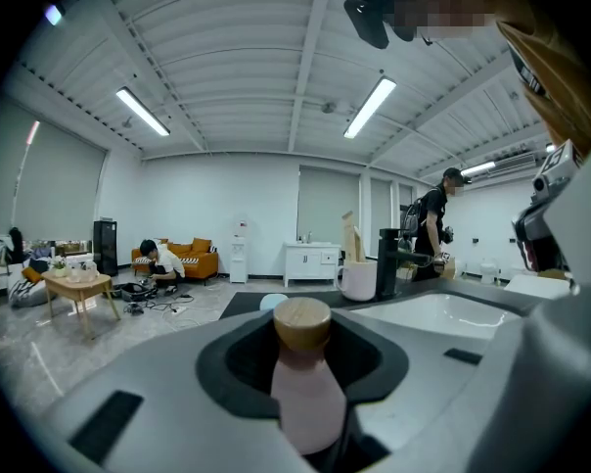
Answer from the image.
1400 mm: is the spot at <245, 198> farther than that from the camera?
yes
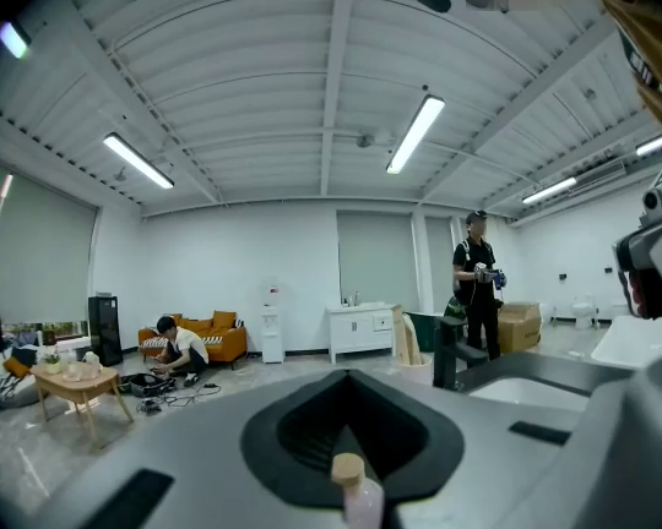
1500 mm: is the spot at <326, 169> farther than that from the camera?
yes
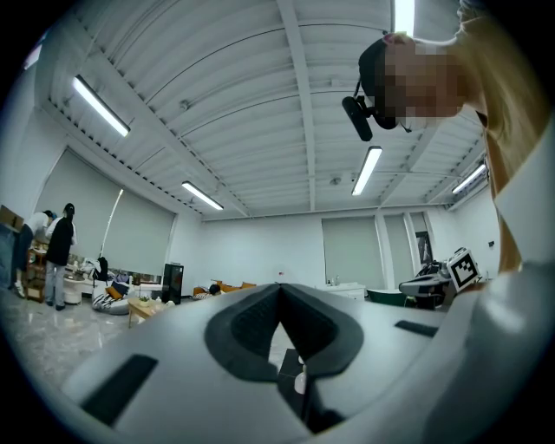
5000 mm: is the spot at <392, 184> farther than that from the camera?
no
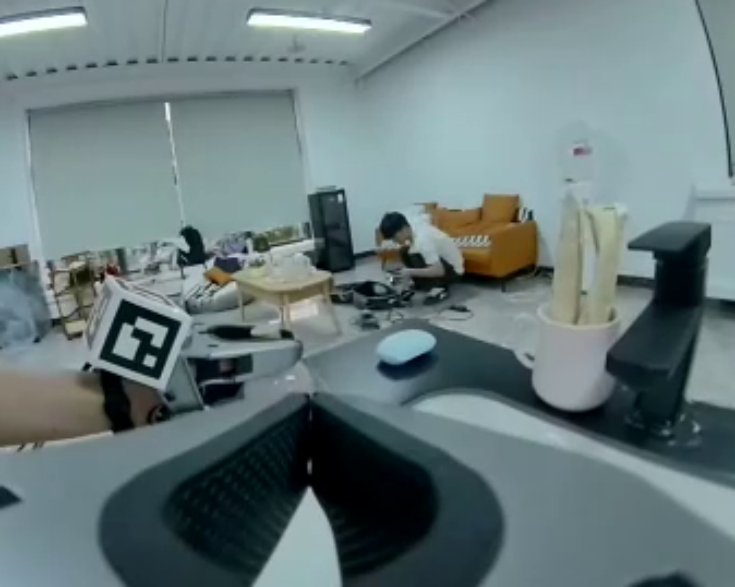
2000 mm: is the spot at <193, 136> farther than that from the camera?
yes
